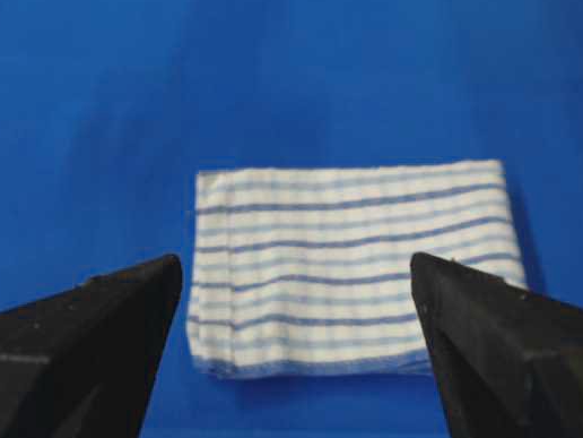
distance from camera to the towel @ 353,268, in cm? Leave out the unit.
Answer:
40.1
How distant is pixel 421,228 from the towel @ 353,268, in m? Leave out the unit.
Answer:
0.048
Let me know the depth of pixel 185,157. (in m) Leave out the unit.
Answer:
0.470
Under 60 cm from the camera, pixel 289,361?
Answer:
Yes.
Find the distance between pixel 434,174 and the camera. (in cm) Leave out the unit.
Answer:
43.6
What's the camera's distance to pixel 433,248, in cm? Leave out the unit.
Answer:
40.4
